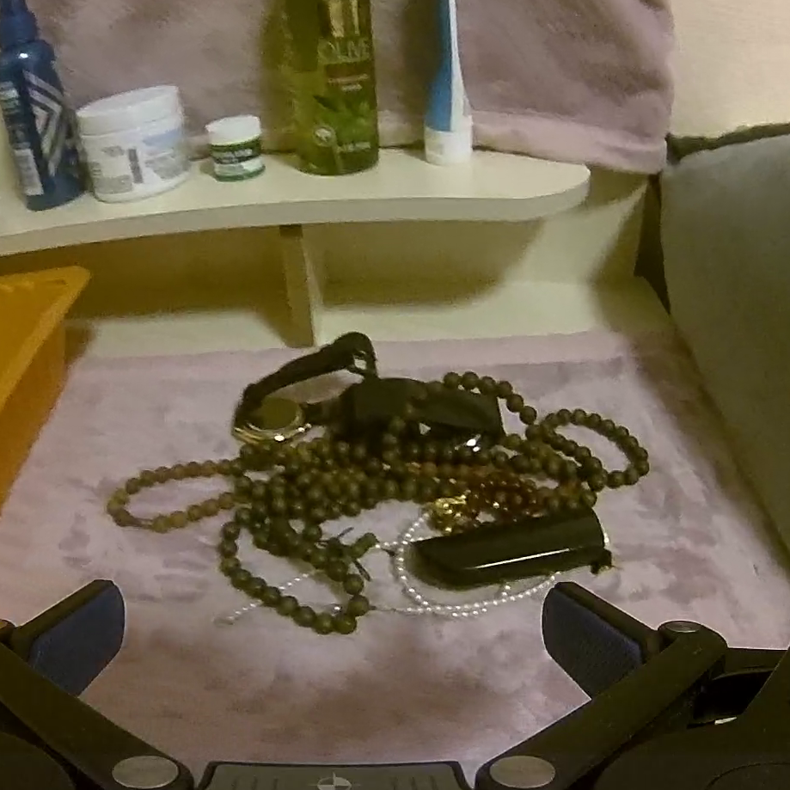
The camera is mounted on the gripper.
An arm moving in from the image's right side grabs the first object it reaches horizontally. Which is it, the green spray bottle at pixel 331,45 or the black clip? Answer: the black clip
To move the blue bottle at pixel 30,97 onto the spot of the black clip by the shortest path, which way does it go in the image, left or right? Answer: right
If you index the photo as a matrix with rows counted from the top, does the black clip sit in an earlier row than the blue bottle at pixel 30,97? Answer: no
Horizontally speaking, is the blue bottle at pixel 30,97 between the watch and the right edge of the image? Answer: no
